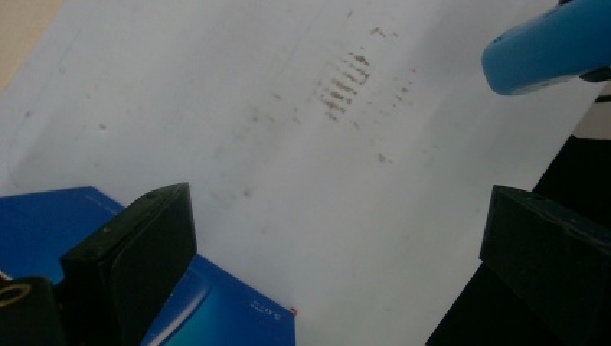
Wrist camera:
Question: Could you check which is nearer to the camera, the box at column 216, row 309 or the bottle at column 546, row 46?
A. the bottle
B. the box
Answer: A

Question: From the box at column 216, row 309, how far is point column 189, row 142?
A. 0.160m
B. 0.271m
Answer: A

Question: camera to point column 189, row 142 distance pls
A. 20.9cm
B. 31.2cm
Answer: B

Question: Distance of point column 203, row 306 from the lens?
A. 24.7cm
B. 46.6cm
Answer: A

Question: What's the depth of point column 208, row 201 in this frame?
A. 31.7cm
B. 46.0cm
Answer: A

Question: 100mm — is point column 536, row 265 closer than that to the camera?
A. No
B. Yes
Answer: B

